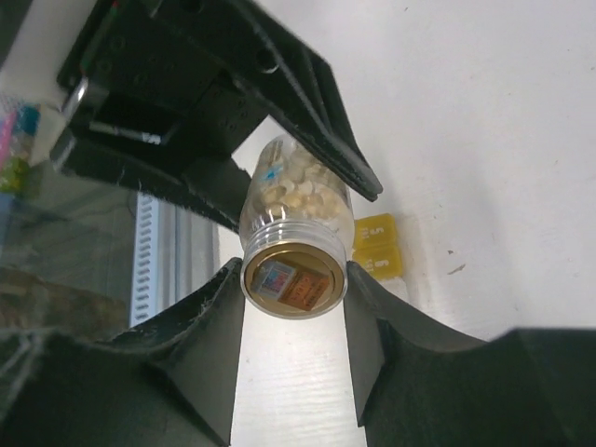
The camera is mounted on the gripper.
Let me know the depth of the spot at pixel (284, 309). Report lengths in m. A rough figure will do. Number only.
0.14
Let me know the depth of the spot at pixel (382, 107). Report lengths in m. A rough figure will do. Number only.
0.39
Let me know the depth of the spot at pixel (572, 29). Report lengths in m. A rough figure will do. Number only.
0.34
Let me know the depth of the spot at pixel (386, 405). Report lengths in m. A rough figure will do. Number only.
0.08
